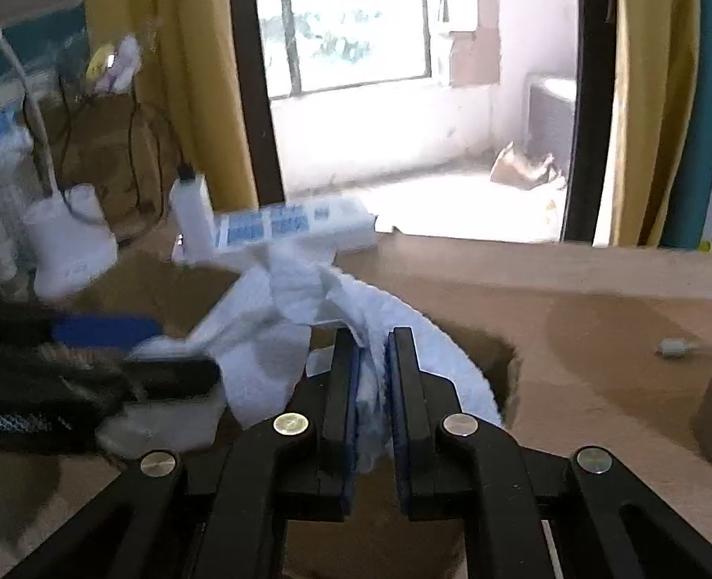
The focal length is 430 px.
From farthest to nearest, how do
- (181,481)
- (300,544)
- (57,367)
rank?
(300,544) > (57,367) > (181,481)

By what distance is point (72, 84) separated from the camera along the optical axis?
0.338 m

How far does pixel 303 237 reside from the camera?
1.219 ft

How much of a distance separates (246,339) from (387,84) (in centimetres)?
218.4

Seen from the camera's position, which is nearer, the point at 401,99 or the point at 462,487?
the point at 462,487

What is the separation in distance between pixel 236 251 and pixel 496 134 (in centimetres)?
231.4

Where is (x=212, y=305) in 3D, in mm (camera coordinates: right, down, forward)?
(-93, 12, 272)

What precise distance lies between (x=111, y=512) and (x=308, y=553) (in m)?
0.146

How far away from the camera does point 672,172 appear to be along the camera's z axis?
26.72 inches

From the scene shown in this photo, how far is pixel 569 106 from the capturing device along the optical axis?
1855 millimetres

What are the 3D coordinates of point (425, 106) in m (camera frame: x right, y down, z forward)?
(0.376, -0.979, 2.174)

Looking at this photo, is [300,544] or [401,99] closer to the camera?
[300,544]

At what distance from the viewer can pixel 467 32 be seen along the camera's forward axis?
1936 mm

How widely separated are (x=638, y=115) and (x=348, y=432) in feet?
2.653

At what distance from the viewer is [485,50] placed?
6.541 feet

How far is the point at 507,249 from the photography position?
36.5cm

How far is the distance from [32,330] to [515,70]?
2.475 m

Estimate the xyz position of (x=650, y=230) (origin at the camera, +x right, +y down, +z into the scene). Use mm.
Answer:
(630, -104, 771)

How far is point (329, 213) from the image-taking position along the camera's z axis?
0.401 metres

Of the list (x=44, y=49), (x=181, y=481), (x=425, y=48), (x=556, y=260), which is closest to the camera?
(x=181, y=481)

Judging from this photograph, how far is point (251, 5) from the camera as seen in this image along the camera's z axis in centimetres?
57.7

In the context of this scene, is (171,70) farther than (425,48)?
No

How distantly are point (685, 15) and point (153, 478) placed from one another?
94.1cm
